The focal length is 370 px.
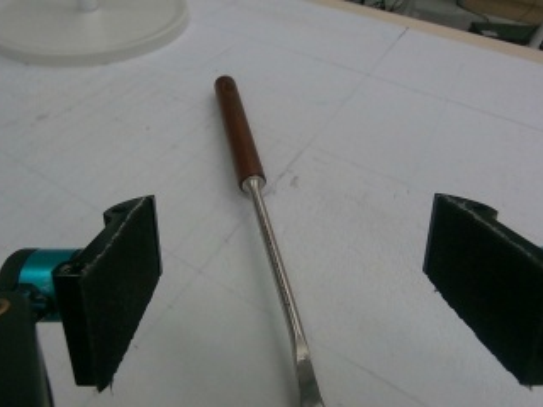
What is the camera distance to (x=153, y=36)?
0.348m

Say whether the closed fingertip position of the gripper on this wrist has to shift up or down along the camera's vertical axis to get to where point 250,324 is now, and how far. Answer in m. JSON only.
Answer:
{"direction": "down", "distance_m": 0.052}

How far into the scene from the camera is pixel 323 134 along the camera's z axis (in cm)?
28.0

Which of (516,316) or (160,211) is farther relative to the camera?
(160,211)

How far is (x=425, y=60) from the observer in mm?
374

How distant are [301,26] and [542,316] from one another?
0.406m

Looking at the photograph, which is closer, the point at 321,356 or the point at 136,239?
the point at 136,239

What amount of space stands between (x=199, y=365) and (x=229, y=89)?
0.670 ft

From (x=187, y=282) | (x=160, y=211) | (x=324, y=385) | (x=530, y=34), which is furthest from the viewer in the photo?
(x=530, y=34)

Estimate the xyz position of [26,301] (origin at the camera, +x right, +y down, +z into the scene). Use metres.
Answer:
(-0.041, 0.016, 0.060)

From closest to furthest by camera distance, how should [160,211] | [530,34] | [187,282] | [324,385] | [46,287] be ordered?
[46,287]
[324,385]
[187,282]
[160,211]
[530,34]

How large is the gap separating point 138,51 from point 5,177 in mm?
174

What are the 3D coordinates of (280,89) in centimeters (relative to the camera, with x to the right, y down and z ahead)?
(0.8, -9.9, 32.0)

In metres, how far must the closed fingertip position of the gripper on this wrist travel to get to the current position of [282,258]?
0.093

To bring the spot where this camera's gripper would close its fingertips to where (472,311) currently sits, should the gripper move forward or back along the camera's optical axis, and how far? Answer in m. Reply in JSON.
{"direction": "back", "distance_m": 0.026}

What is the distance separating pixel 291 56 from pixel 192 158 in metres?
0.172

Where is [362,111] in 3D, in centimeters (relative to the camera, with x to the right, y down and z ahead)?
(7.4, -7.6, 30.5)

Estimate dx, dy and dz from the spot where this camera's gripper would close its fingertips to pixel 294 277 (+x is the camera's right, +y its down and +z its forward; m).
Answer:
(0.008, 0.033, 0.083)

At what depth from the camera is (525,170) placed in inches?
10.55

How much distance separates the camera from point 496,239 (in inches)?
3.10

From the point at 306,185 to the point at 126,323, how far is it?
176mm

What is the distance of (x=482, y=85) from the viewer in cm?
34.6

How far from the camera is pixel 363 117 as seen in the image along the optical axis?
299 mm

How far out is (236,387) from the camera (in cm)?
15.7

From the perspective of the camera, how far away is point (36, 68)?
1.043 ft

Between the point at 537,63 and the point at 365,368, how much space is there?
37.9 cm

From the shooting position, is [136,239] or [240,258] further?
[240,258]
